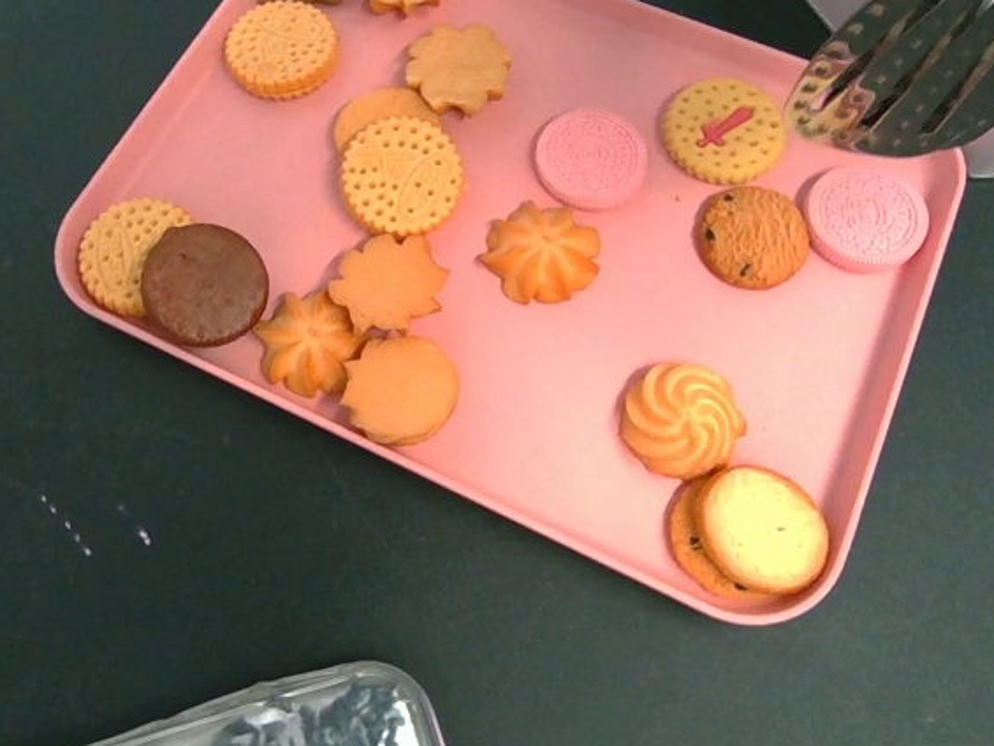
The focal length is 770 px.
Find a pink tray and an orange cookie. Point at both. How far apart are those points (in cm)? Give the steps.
Pink tray: at (224, 152), depth ≈ 31.6 cm
Orange cookie: at (400, 398), depth ≈ 26.1 cm
Gap in the image plane ≈ 12.6 cm
Depth gap = 31.6 - 26.1 = 5.5 cm
Total distance = sqrt(gap in the image plane^2 + depth gap^2) = sqrt(12.6^2 + 5.5^2) = 13.7 cm
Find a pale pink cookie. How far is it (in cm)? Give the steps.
Pixel: (866, 210)
Opposite edges: (808, 219), (928, 219)
Apparent size = 928 - 808 = 120 px
True size ≈ 4.4 cm
Depth = focal length * true size / apparent size = 770 * 4.4 / 120 = 28.2 cm
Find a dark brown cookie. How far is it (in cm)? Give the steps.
Pixel: (203, 275)
Opposite edges: (141, 285), (268, 285)
Apparent size = 268 - 141 = 127 px
True size ≈ 4.3 cm
Depth = focal length * true size / apparent size = 770 * 4.3 / 127 = 26.1 cm
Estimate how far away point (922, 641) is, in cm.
24.6
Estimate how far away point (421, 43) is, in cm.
31.5
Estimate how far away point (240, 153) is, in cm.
31.5
